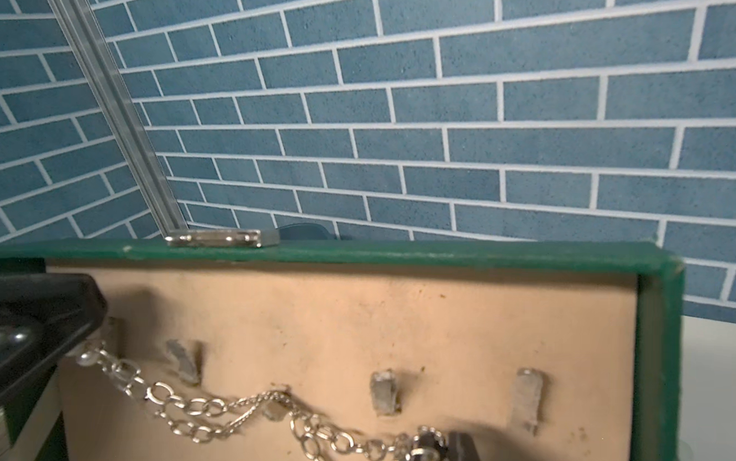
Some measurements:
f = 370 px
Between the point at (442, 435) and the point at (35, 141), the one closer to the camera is the point at (442, 435).
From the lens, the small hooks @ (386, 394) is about 11.2 centimeters away.
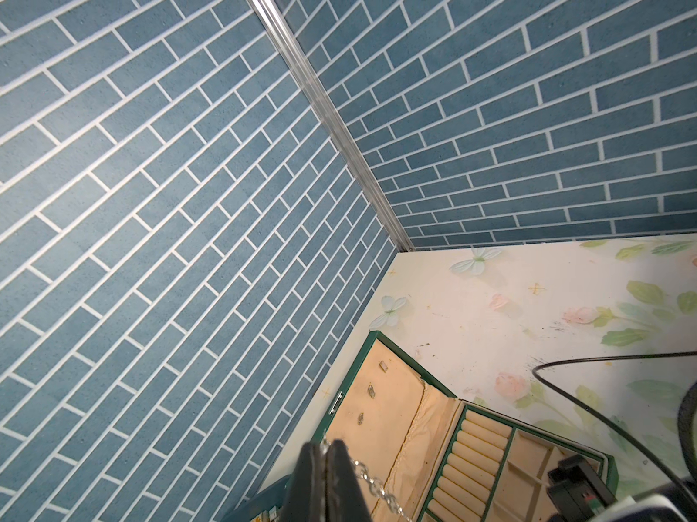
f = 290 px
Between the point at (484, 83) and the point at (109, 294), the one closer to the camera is the point at (109, 294).
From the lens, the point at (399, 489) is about 38.6 centimeters away.
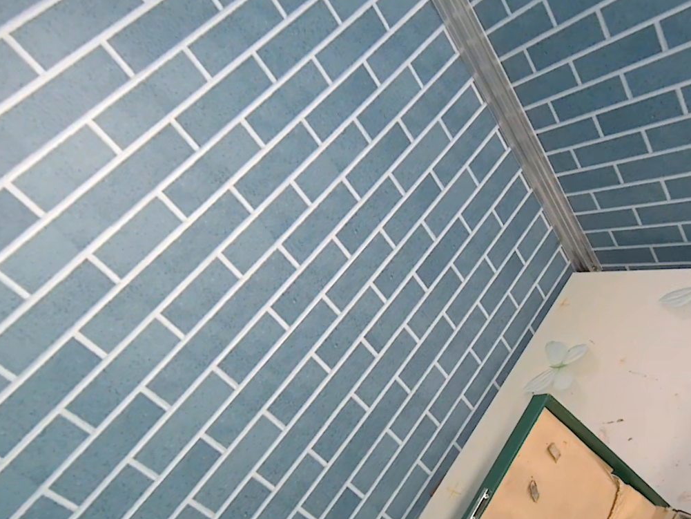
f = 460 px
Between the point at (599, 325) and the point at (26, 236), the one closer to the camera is the point at (26, 236).
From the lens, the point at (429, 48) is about 71.0 centimeters away.
